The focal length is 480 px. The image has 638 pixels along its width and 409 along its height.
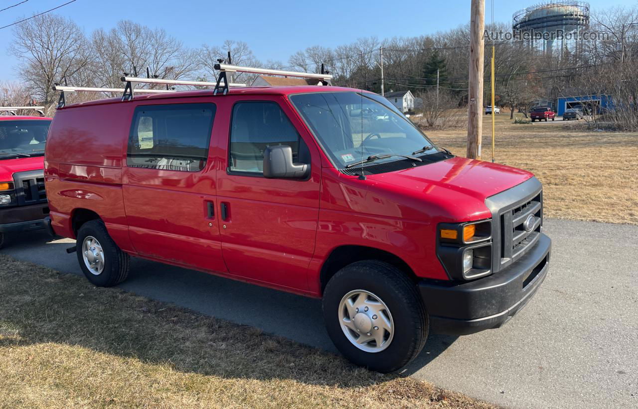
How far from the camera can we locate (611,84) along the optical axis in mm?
29766

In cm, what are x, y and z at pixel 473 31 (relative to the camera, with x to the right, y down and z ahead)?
(272, -306, 840)

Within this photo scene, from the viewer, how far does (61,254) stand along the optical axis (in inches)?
286

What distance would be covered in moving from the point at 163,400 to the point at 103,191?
2826 mm

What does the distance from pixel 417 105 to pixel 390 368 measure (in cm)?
4990

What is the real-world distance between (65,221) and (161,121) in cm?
224

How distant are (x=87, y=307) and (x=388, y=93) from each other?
7509 cm

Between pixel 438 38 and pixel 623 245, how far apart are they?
263 feet

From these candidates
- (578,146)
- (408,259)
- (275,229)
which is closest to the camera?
(408,259)

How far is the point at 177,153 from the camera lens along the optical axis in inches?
180

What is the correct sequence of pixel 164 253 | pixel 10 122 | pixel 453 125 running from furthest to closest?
pixel 453 125
pixel 10 122
pixel 164 253

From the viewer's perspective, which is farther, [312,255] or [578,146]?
[578,146]

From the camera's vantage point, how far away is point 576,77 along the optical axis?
39281 mm

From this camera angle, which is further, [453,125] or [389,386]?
[453,125]

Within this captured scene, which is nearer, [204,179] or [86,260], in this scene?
[204,179]

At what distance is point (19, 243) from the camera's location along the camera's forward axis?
8.09m

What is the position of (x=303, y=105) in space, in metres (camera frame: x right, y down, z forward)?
(-0.13, -0.83, 3.96)

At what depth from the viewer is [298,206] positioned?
147 inches

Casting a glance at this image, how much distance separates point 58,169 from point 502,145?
855 inches

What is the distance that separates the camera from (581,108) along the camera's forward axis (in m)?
36.8

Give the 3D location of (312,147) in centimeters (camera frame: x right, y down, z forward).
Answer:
(-5, -44, 369)

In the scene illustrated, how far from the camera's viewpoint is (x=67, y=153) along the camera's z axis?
5715 mm

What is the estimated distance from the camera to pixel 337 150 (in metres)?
3.75
